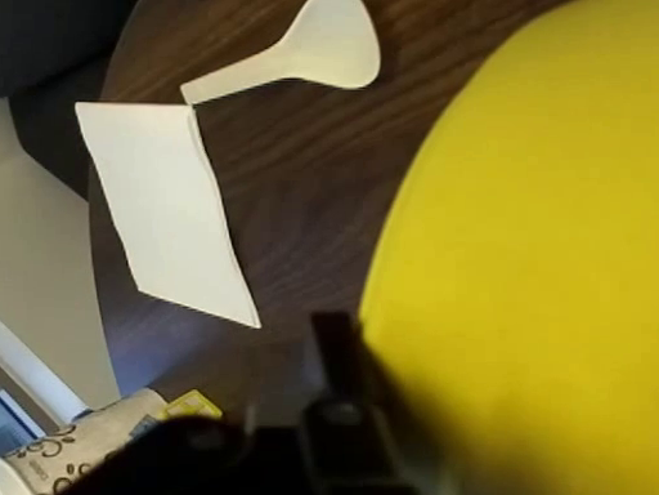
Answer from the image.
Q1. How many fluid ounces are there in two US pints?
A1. 32 fluid ounces

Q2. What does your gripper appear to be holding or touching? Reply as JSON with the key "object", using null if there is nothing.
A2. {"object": "edge of the large yellow item"}

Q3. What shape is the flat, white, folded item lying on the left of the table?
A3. Four-sided, like a slanted rectangle

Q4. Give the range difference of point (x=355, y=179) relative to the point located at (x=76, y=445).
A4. about -7.7 inches

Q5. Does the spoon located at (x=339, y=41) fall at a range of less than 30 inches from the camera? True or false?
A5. true

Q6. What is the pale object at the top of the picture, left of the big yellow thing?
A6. A white spoon

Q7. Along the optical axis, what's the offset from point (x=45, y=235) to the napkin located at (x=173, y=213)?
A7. about -49.7 inches

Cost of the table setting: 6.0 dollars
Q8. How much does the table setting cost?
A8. The table setting costs 6.0 dollars.

